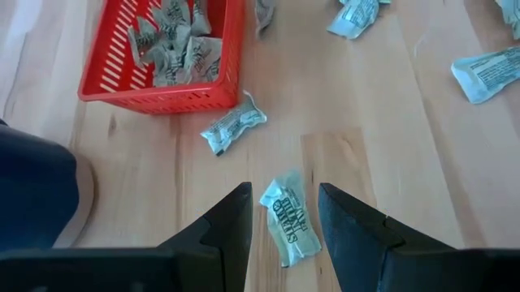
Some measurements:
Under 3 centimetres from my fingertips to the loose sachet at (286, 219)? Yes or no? No.
